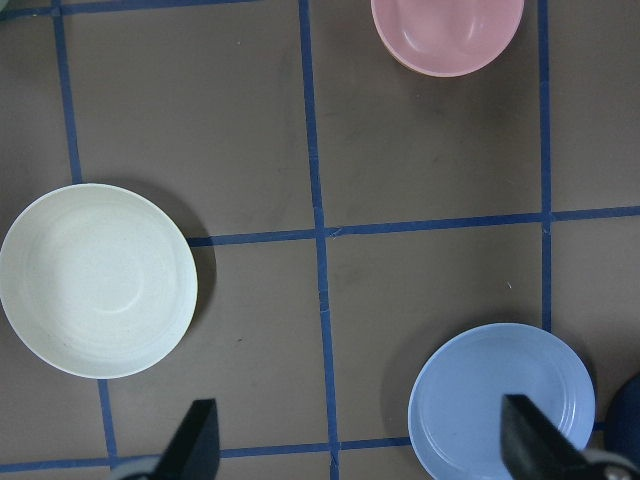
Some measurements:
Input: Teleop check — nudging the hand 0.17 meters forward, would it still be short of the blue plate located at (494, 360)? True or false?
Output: True
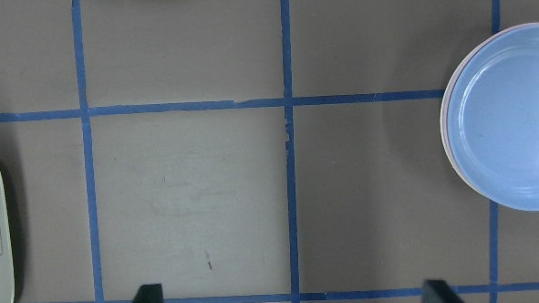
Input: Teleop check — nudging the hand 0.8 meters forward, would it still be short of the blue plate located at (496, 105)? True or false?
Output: False
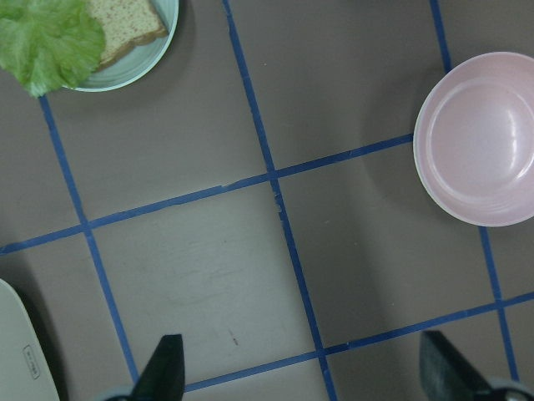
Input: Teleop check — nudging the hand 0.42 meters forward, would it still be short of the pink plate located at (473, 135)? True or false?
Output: False
